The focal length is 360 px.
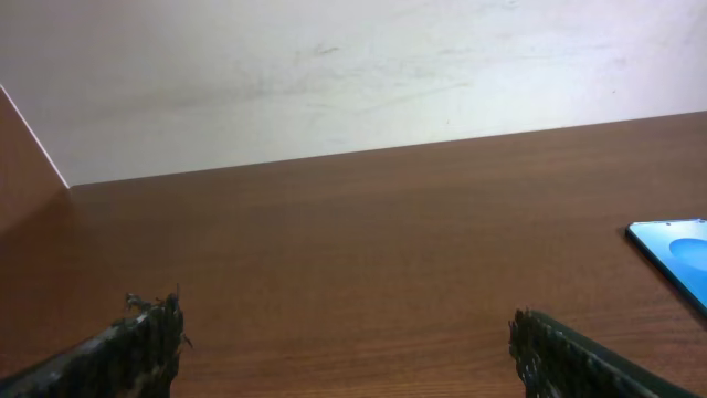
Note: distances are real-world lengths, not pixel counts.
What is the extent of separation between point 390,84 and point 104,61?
0.443 meters

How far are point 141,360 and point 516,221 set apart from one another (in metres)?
0.393

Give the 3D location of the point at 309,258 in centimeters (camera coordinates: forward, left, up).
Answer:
(39.1, 4.8, -6.4)

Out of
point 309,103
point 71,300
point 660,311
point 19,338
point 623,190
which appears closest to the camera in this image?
point 660,311

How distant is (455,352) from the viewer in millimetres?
271

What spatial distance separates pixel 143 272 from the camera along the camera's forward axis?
0.405 m

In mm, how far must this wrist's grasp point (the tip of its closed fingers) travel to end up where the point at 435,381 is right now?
193

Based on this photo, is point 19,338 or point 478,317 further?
point 19,338

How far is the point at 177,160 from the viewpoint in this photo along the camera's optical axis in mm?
630

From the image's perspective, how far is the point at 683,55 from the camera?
0.540m

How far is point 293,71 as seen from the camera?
1.819 feet

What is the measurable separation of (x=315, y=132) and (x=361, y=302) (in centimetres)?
35.4

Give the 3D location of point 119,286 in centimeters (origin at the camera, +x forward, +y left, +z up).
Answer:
(38.9, 25.6, -9.6)

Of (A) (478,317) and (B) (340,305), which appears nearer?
(A) (478,317)

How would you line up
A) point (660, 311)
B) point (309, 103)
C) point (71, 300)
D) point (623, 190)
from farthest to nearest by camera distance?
point (309, 103)
point (623, 190)
point (71, 300)
point (660, 311)

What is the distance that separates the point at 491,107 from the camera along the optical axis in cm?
58.3

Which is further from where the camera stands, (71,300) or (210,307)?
(71,300)

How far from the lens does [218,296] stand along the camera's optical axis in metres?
0.356

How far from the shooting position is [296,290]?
35.1cm

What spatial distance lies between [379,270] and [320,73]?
34.0cm

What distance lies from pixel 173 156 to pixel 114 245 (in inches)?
8.38

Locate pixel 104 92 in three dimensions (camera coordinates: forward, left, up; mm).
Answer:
(570, 401, 172)

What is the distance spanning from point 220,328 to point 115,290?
15.4 cm

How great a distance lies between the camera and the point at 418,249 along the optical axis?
381mm

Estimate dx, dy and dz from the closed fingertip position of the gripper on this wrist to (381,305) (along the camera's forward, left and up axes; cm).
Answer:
(22.5, -2.6, -6.1)

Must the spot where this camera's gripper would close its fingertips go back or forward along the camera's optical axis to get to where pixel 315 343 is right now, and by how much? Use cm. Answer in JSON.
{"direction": "forward", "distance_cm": 19.9}

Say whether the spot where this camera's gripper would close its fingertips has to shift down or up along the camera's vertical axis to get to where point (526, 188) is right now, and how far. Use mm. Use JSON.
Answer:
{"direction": "up", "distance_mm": 48}
